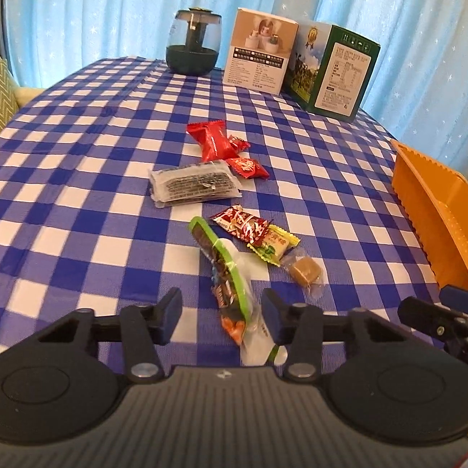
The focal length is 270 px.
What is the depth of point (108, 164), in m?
0.270
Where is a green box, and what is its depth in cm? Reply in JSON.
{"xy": [331, 62], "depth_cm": 42.5}
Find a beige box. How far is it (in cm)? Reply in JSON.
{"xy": [263, 38], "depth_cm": 46.3}
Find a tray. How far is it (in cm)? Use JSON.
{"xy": [449, 233], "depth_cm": 20.5}
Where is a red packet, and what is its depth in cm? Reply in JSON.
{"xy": [249, 228], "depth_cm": 22.8}
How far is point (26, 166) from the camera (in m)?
0.244
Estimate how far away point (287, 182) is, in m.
0.308
